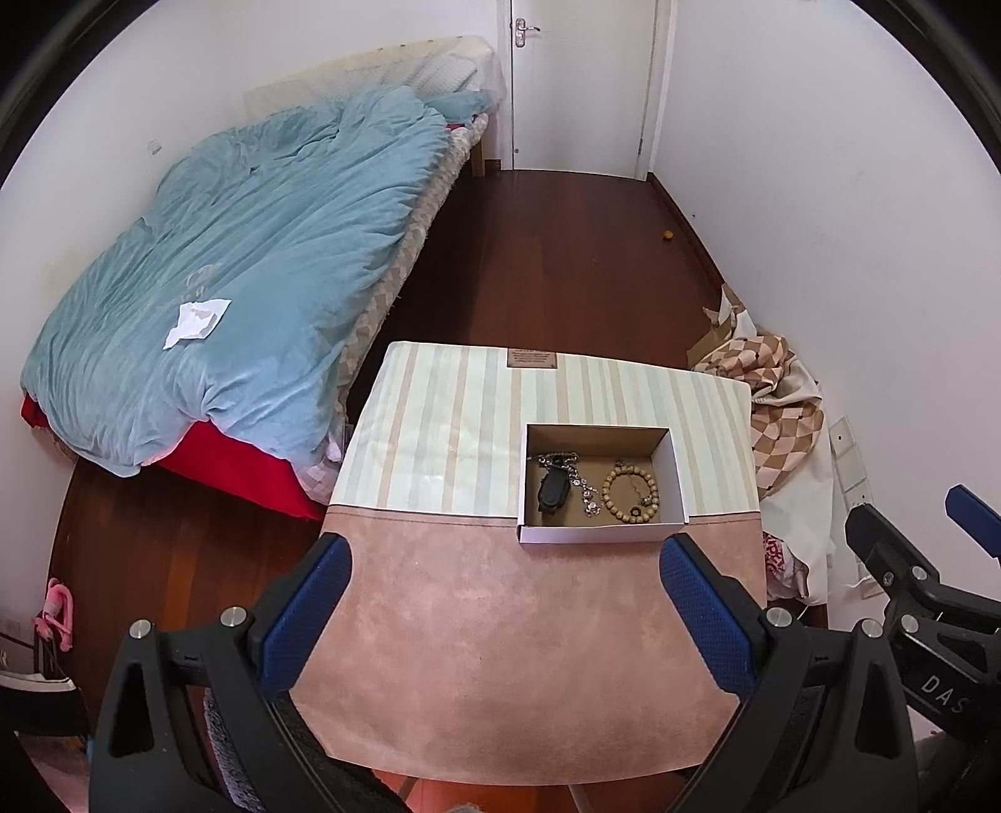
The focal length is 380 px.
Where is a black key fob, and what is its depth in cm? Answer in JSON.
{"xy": [554, 489], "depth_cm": 40.6}
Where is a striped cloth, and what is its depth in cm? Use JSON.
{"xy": [436, 444], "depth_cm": 50.1}
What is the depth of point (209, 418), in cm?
42.4
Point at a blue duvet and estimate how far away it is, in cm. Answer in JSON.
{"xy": [283, 216], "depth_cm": 65.3}
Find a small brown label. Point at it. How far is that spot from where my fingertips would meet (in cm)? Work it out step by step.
Where the fingertips would meet: pixel (501, 523), depth ≈ 13.1 cm
Small brown label: pixel (537, 359), depth ≈ 57.6 cm
Forward = object depth − fingertip depth = 57.6 − 13.1 = 44.5 cm
Right of the fingertips ≈ 5.3 cm
Down from the fingertips ≈ -13.2 cm
Total distance = √(forward² + right² + down²) = √(44.5² + 5.3² + (-13.2)²) = 46.7 cm
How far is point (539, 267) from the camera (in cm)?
143.9
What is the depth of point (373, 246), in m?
0.618
